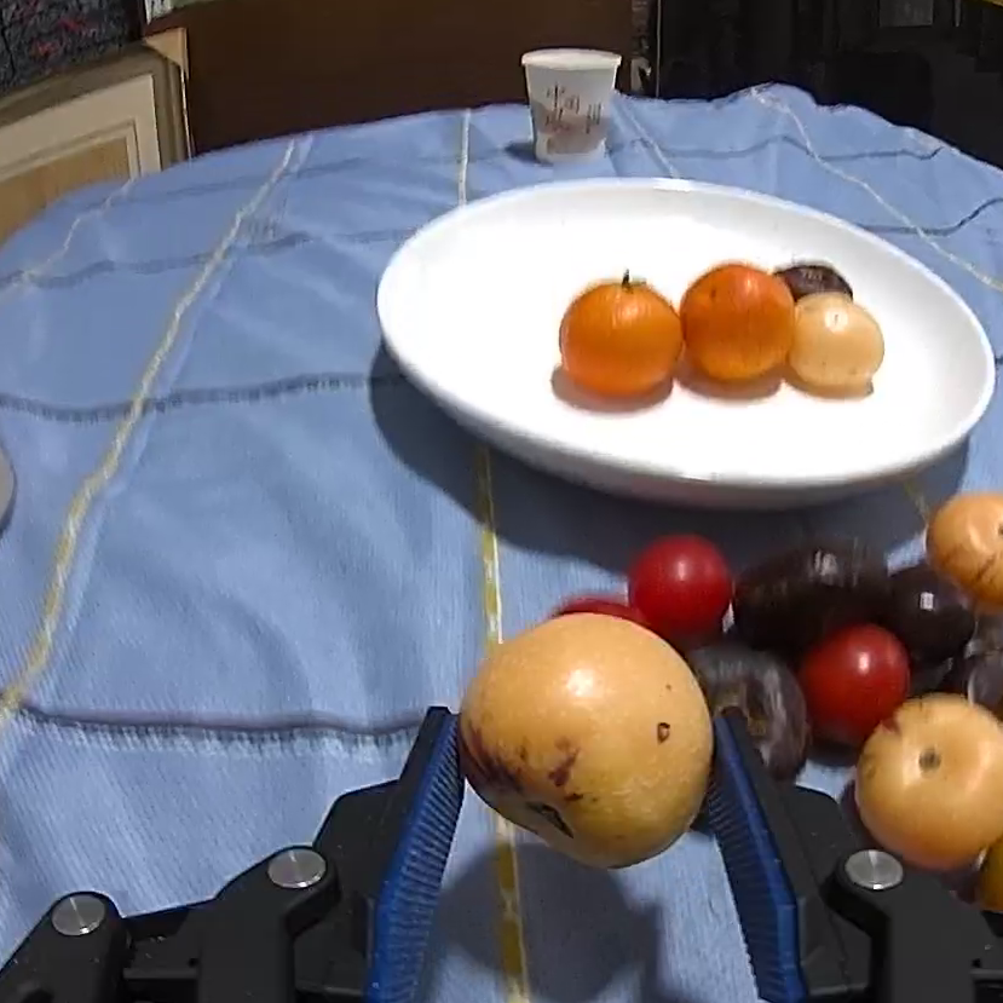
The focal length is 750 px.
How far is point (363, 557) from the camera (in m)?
0.23
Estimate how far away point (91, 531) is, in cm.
23.1
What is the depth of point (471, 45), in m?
1.11
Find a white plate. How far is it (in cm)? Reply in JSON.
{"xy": [471, 282], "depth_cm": 32.1}
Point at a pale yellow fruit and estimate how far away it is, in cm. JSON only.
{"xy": [587, 759], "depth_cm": 10.1}
